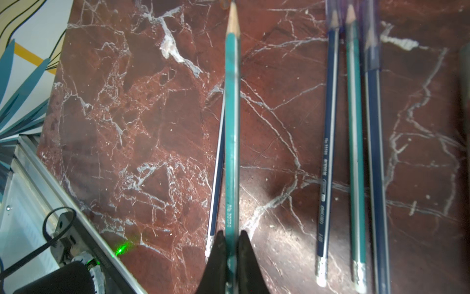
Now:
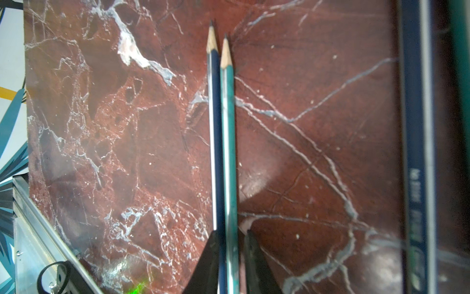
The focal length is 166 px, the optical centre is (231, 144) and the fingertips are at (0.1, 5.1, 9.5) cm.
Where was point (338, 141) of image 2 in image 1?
[295, 123]
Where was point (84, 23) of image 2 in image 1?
[134, 21]
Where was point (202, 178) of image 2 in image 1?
[210, 141]
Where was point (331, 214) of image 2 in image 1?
[286, 165]
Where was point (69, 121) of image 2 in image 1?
[102, 91]
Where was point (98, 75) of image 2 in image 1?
[138, 61]
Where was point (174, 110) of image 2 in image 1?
[197, 94]
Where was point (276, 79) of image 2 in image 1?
[266, 85]
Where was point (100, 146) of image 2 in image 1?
[129, 114]
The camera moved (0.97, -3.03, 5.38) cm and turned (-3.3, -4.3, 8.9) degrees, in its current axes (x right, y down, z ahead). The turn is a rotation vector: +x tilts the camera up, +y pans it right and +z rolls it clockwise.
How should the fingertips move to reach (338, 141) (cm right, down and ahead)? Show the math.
In image 1: (295, 123)
Lens distortion: small
With the camera's turn undone = (295, 123) rotated by (3.3, 4.3, -8.9) degrees = (305, 101)
Disparity in y = 101 - 141 = -40 px
Pixels from centre = 101 - 144 = -43 px
Depth = (focal length * move down - pixels from centre * move ahead) / disparity = (166 * (-3.03) - (-43) * 5.38) / (-40) = (-502.98 - (-231.34)) / (-40) = -271.64 / (-40) = 6.8 cm
Right of the camera = (x - centre x) * depth / focal length = (338 - 231) * 6.8 / 166 = 4.4 cm
Down from the camera = (y - centre y) * depth / focal length = (141 - 144) * 6.8 / 166 = -0.1 cm
Offset = (right, down, depth) - fingertips = (4.4, -0.1, 6.8) - (0.1, 5.1, 9.5) = (4.3, -5.2, -2.7) cm
If I closed now, would that point be between the fingertips? no
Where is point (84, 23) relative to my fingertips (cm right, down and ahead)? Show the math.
In image 1: (134, 21)
Lens distortion: small
With the camera's turn undone = (134, 21) rotated by (3.3, 4.3, -8.9) degrees = (128, 27)
Disparity in x = 128 - 84 = 44 px
Pixels from centre = 128 - 231 = -103 px
Depth = (focal length * move right - pixels from centre * move ahead) / disparity = (166 * 0.97 - (-103) * 5.38) / 44 = (161.02 - (-554.14)) / 44 = 715.16 / 44 = 16.3 cm
Right of the camera ≈ -14.5 cm
Down from the camera ≈ -11.3 cm
Offset = (right, down, depth) - fingertips = (-14.5, -11.3, 16.3) - (0.1, 5.1, 9.5) = (-14.6, -16.4, 6.8) cm
If I closed now, would that point be between the fingertips? no
